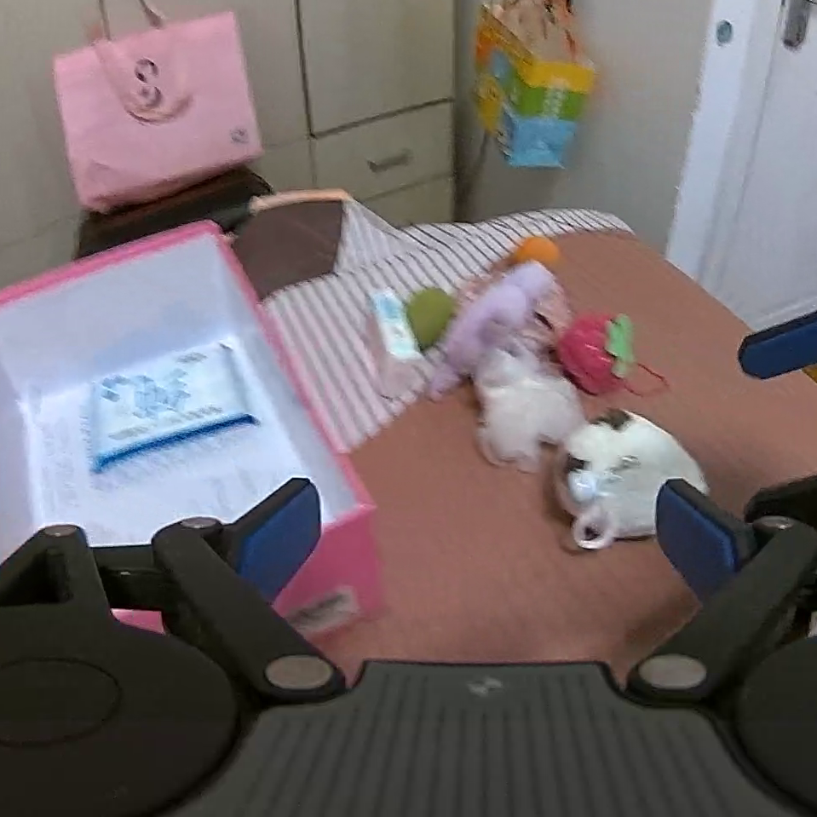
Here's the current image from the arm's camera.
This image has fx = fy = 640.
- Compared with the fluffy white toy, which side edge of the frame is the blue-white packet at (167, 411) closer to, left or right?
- left
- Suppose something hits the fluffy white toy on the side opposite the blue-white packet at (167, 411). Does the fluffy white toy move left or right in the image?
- left
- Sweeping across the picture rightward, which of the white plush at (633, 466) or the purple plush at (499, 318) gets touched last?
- the white plush
